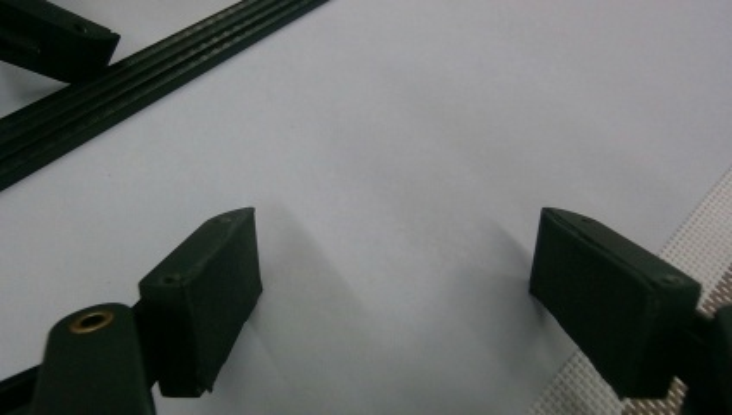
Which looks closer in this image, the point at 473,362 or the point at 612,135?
the point at 473,362

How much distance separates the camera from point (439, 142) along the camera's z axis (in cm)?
12.2

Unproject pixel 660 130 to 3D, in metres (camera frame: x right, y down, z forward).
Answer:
(0.099, -0.026, 0.125)

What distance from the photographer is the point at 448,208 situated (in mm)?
111

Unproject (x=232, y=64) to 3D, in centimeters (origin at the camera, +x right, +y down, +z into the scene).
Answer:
(-4.9, -5.3, 13.9)

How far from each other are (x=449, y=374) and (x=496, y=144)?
0.072 meters

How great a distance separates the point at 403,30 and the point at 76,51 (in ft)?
0.369

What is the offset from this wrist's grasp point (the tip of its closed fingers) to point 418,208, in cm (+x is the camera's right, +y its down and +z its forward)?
(0.7, -0.6, -0.1)

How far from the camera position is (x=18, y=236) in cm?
10.8

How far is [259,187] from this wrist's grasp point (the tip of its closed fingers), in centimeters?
4.3

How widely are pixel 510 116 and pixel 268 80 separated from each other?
0.086 m

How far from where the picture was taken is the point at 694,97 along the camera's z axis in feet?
0.431

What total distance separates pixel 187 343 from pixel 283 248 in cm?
4.6

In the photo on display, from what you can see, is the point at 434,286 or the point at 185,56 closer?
the point at 434,286

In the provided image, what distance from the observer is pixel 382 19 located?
15.0cm

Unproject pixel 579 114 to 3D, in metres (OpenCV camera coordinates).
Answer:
(0.073, -0.031, 0.128)

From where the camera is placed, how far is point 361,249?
0.105 metres

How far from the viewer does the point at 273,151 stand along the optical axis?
0.397 ft

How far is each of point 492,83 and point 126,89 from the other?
12.8cm

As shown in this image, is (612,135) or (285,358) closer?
(285,358)

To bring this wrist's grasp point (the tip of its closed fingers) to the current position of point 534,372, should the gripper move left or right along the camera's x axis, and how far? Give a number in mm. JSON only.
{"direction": "right", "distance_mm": 32}

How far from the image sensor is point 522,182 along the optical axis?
115 mm

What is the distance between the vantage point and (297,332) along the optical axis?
0.095 metres

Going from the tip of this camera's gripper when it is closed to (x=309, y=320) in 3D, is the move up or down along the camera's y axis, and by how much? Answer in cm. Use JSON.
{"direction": "down", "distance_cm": 2.3}

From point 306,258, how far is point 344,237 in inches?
0.48
